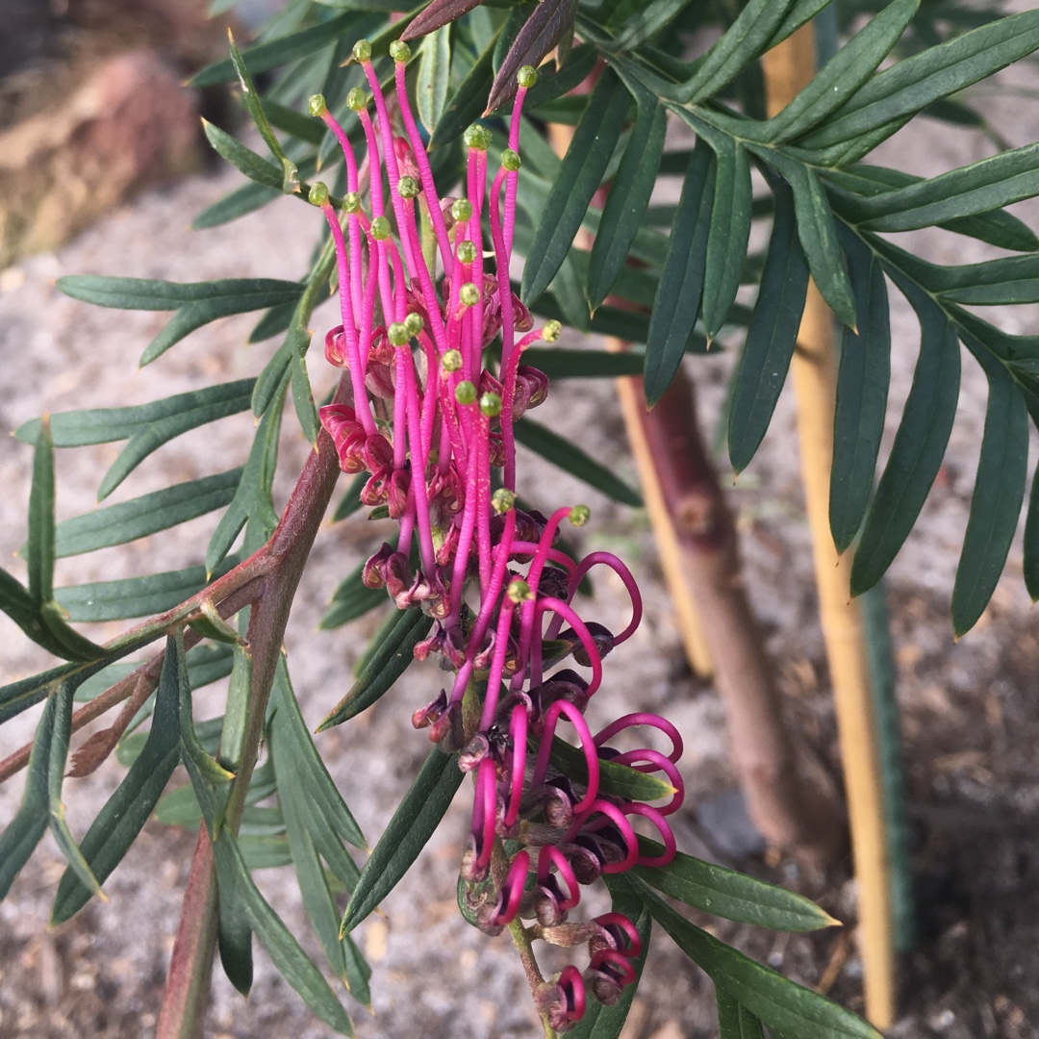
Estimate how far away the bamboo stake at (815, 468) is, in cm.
25.4
